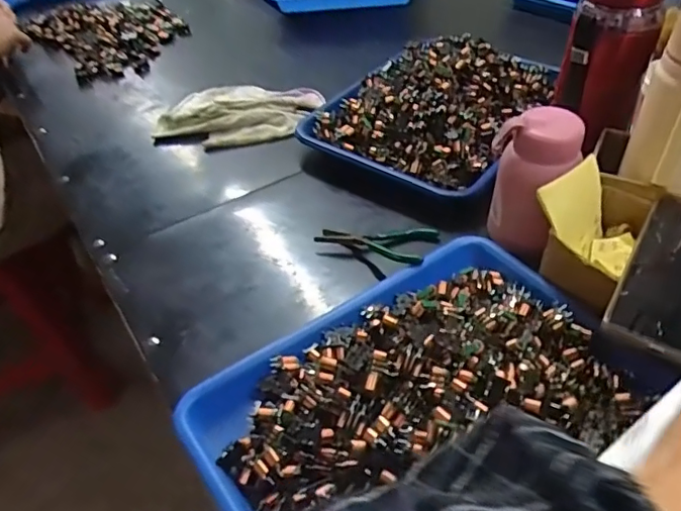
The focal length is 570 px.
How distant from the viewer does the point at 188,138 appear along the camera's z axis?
30.50 inches

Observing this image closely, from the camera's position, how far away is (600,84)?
559mm

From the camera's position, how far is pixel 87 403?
1451 millimetres

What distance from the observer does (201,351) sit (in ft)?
1.688

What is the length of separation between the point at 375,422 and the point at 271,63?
742mm

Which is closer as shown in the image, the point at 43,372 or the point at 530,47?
the point at 530,47

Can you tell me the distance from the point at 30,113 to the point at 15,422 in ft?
2.720

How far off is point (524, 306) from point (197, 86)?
642 mm

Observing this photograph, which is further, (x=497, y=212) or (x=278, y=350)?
(x=497, y=212)

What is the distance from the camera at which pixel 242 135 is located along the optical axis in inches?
29.72

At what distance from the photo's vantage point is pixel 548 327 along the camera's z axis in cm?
46.0

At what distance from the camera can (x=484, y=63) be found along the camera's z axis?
710mm

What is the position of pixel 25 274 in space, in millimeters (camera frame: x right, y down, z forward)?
(-624, 37, 1132)

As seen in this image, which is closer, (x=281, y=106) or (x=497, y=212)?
(x=497, y=212)

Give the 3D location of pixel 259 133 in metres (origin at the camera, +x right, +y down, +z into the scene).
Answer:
(-0.108, -0.162, 0.758)

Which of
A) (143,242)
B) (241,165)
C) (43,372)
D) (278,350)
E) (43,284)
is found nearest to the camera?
(278,350)

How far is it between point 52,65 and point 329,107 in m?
0.514

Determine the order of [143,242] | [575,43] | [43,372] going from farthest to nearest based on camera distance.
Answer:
[43,372] > [143,242] > [575,43]

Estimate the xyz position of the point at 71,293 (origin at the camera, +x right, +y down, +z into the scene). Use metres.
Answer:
(-0.619, 0.087, 1.313)

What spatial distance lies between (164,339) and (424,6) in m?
0.943

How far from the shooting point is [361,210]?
0.647 metres

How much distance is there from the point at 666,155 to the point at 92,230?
0.574 meters

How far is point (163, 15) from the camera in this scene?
1.046 m
